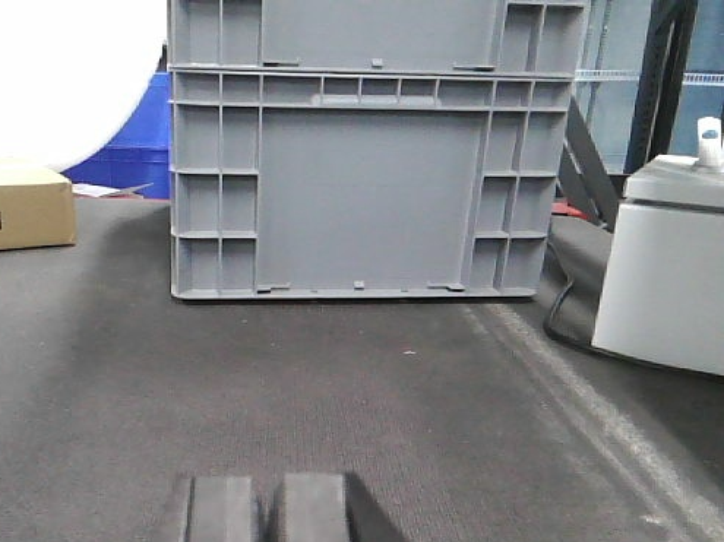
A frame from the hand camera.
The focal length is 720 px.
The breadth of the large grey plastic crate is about 8.6 inches.
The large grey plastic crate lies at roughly 28.4 inches from the camera.
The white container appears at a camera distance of 23.0 inches.
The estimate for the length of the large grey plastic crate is 15.3 inches.
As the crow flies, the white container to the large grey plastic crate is 11.3 inches.
